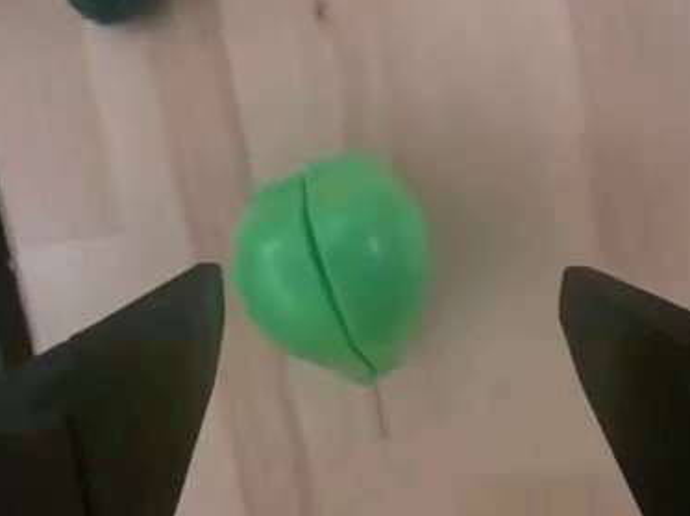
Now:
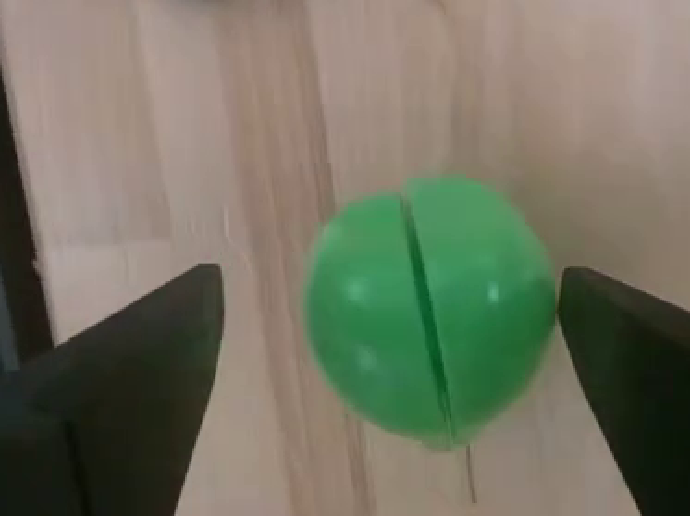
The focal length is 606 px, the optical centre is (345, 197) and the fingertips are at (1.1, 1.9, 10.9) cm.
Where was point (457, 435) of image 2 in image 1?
[368, 360]
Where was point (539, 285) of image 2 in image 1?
[415, 236]
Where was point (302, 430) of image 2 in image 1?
[239, 381]
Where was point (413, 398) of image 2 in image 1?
[322, 333]
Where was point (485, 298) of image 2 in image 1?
[368, 250]
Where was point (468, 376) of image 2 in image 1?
[361, 310]
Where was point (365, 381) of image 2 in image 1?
[281, 323]
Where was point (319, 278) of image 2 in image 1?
[242, 248]
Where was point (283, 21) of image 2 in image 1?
[203, 48]
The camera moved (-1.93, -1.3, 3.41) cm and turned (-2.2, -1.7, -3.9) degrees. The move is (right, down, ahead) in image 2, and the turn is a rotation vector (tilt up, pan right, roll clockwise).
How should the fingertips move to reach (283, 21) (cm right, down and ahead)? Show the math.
Match in image 1: (203, 48)
Lens distortion: small
Without the rotation = (203, 48) rotated by (2.2, 1.7, 3.9) degrees = (232, 15)
Disparity in x = 232 - 283 = -51 px
Pixels from centre = 232 - 345 = -113 px
Depth = (focal length * move right - pixels from centre * move ahead) / disparity = (606 * (-1.93) - (-113) * 3.41) / (-51) = (-1169.58 - (-385.33)) / (-51) = -784.25 / (-51) = 15.4 cm
Right of the camera = (x - centre x) * depth / focal length = (283 - 345) * 15.4 / 606 = -1.6 cm
Down from the camera = (y - centre y) * depth / focal length = (21 - 197) * 15.4 / 606 = -4.5 cm
From the fingertips = (right, down, depth) - fingertips = (-1.6, -4.5, 15.4) - (1.1, 1.9, 10.9) = (-2.7, -6.4, 4.5) cm
Between the fingers? no
